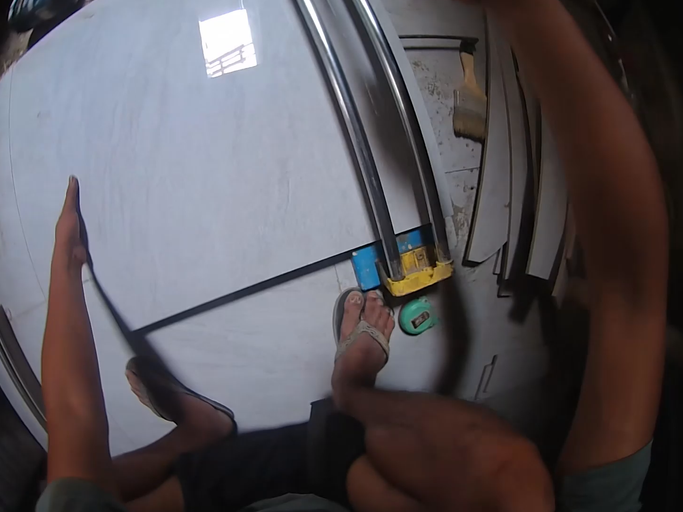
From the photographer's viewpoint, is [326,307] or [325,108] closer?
[325,108]

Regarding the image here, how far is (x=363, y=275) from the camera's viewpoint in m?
0.462

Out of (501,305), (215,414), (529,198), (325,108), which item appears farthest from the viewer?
(501,305)

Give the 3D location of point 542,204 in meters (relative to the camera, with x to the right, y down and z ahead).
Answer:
(0.367, -0.101, 0.431)

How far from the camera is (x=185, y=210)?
0.368 m

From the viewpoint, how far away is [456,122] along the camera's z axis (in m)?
0.452

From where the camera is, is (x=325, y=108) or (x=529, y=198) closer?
(x=325, y=108)

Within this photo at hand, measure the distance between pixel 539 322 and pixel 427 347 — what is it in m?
0.353

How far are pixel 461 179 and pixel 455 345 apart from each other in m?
0.345

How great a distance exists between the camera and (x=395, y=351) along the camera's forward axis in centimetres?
54.3

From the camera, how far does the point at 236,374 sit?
0.490 meters

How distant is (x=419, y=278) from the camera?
1.323 feet

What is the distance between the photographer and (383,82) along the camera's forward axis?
15.21 inches

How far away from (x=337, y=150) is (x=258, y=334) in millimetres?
330

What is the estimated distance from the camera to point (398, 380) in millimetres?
545

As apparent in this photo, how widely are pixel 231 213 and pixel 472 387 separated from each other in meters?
0.666

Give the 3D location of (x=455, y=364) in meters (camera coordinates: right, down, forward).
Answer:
(0.263, 0.241, 0.592)

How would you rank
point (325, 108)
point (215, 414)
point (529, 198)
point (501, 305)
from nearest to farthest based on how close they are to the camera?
1. point (325, 108)
2. point (215, 414)
3. point (529, 198)
4. point (501, 305)

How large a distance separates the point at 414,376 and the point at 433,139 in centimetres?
45.0

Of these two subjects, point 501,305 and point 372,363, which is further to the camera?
point 501,305

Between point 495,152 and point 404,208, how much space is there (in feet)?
0.746

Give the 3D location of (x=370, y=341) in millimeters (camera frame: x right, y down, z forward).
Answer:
(50, 140, 465)

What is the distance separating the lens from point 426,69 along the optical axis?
1.417 feet
